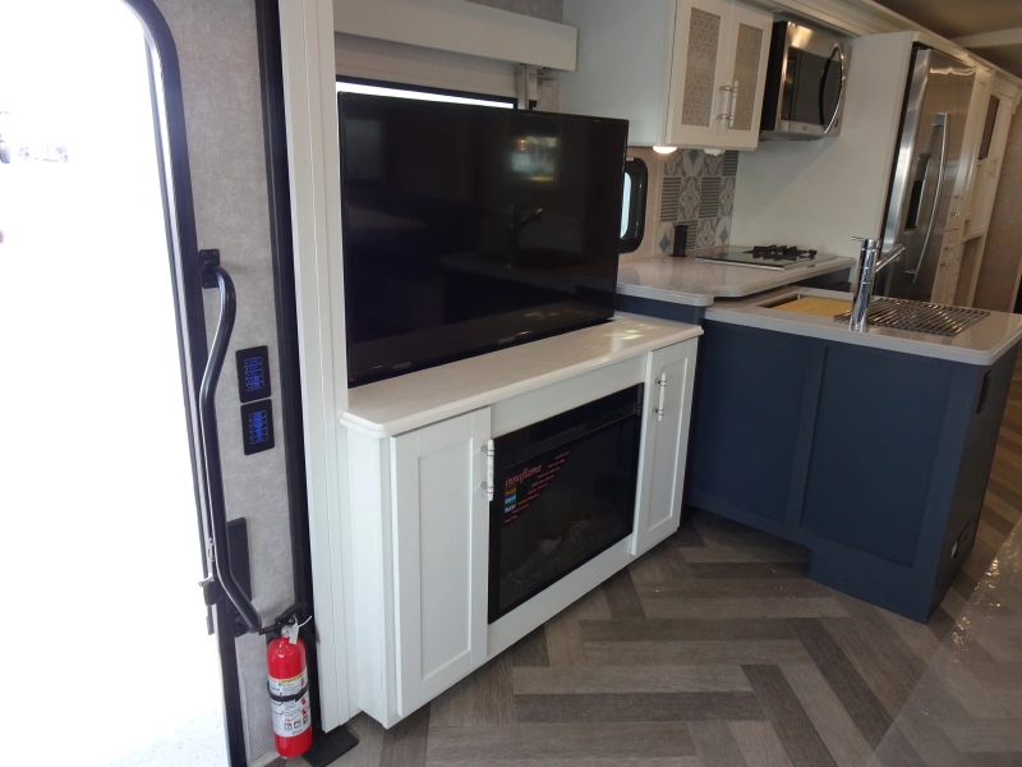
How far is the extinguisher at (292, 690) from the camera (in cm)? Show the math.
Opposite edges: (289, 609), (292, 757)
Actual size: about 32.5 cm
Size in pixels = sqrt((292 - 289)^2 + (757 - 609)^2) = 148 px
Focal length: about 710 px
Depth = focal length * actual size / size in pixels = 710 * 32.5 / 148 = 155.9 cm
